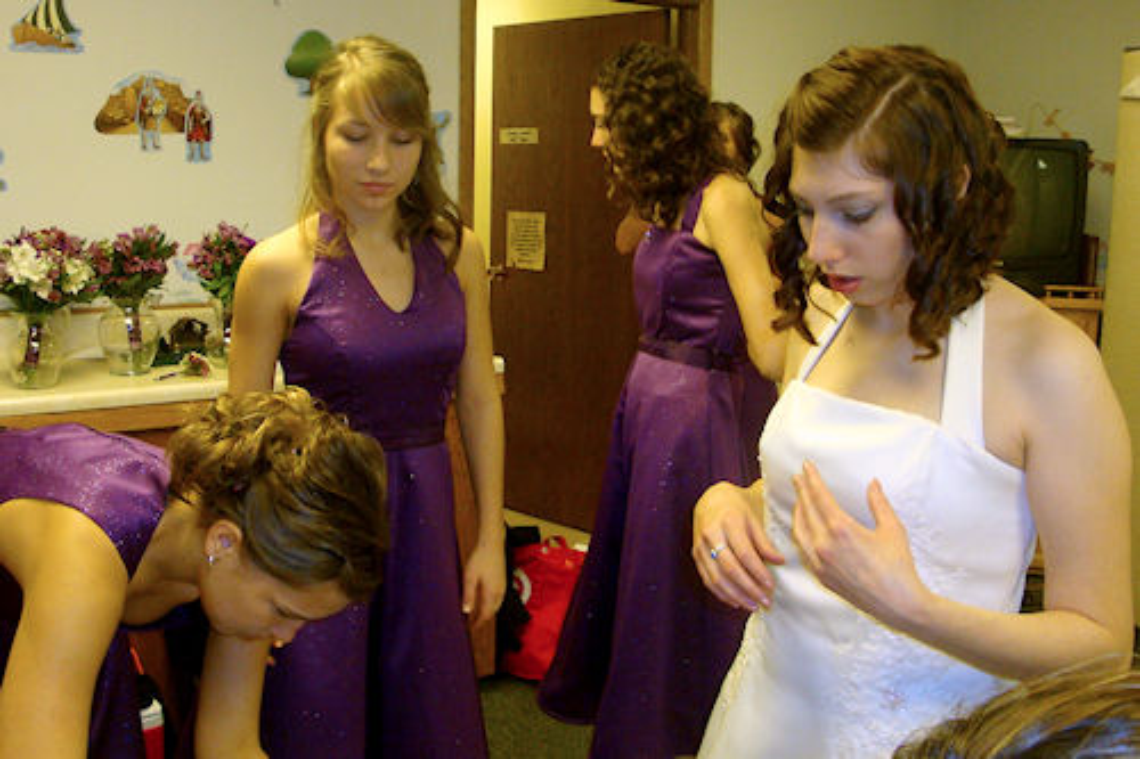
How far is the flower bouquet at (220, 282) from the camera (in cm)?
302.6
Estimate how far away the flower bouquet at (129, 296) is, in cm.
287.5
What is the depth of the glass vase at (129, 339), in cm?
287.7
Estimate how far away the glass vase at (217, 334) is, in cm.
305.7
